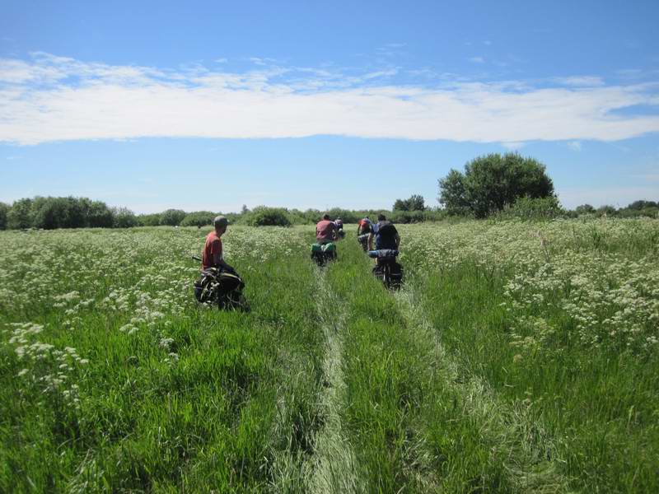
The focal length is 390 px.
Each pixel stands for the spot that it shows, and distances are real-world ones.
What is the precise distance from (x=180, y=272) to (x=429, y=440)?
807 cm

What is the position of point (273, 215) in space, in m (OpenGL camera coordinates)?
(-9.36, 5.34, -65.56)

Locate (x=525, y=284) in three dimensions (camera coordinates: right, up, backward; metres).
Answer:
(4.37, -0.83, -8.66)

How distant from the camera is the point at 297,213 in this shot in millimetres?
78000

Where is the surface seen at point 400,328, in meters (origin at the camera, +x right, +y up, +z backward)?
(1.26, -1.45, -6.90)

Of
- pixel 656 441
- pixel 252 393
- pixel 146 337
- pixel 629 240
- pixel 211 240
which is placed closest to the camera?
pixel 656 441

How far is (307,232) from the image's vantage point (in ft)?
129

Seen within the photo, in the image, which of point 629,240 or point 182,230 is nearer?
point 629,240

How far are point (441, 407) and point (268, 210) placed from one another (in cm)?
6337

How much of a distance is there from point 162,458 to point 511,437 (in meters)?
3.19

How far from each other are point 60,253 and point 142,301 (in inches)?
434

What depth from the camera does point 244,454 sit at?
3.44 metres

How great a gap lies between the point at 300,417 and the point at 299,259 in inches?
474

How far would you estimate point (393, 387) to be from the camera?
179 inches

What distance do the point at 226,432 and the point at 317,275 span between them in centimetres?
920

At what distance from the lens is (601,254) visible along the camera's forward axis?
10.2m

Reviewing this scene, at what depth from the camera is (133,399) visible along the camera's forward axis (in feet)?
13.6

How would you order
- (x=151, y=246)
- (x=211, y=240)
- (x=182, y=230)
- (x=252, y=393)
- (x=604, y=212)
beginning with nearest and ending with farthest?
(x=252, y=393), (x=211, y=240), (x=151, y=246), (x=604, y=212), (x=182, y=230)

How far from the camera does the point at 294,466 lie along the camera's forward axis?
3447 mm

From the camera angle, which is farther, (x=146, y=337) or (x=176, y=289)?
(x=176, y=289)

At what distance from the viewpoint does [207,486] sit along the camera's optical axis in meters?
3.05

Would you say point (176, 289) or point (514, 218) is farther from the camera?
point (514, 218)

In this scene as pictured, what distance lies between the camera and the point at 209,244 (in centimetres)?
793
